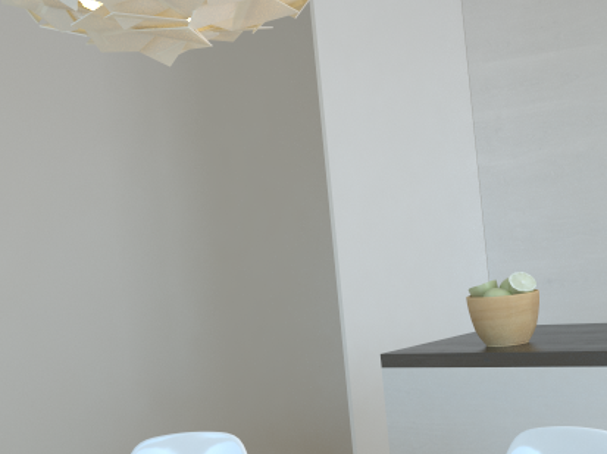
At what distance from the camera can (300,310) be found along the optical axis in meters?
6.72

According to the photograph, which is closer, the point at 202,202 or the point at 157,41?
the point at 157,41

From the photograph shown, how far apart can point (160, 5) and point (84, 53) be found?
4329mm

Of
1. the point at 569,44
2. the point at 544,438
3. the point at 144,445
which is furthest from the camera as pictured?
the point at 569,44

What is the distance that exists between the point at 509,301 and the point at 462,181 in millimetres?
2061

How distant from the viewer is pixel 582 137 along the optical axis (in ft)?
17.2

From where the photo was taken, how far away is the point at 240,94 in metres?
6.51

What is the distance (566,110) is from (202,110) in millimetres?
1875

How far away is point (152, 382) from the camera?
19.7 feet

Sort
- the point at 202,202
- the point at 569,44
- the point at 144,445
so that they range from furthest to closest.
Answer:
1. the point at 202,202
2. the point at 569,44
3. the point at 144,445

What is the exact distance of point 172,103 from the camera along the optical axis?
6.19 meters

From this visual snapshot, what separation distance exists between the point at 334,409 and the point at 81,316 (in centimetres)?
167

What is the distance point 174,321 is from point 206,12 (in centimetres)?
456

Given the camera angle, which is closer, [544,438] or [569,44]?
[544,438]

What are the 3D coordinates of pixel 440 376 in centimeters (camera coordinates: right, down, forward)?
(38, 41, 357)

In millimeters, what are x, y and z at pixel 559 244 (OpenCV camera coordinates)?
(1066, 75, 5364)

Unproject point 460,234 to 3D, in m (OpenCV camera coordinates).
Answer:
(0.67, 0.03, 5.50)

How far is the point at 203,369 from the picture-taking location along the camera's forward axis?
20.4 feet

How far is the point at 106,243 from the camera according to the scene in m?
5.86

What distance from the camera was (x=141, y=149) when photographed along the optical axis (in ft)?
19.8

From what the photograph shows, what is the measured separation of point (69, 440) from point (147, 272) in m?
0.82

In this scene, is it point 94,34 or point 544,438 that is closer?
point 94,34

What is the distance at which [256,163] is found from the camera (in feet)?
21.5
